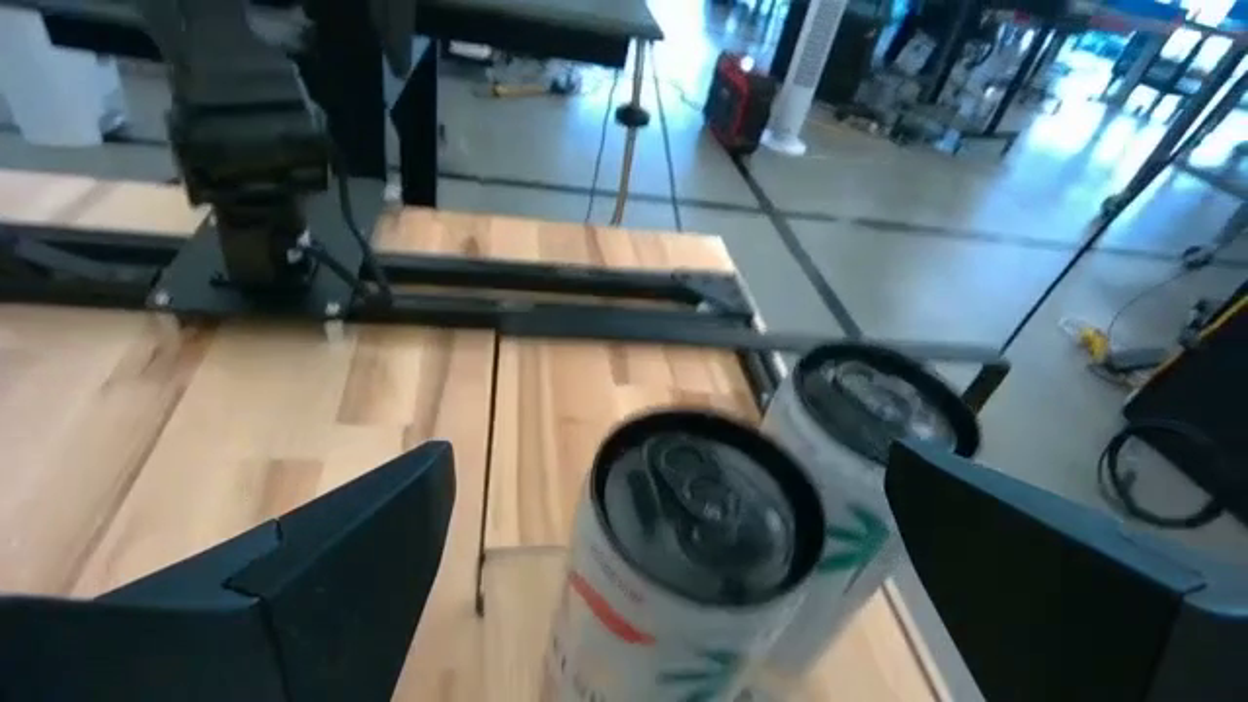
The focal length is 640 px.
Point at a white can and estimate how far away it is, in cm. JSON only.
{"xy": [699, 513], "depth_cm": 13.9}
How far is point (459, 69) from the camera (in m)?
3.486
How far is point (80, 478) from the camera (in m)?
0.335
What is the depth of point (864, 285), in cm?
242.9
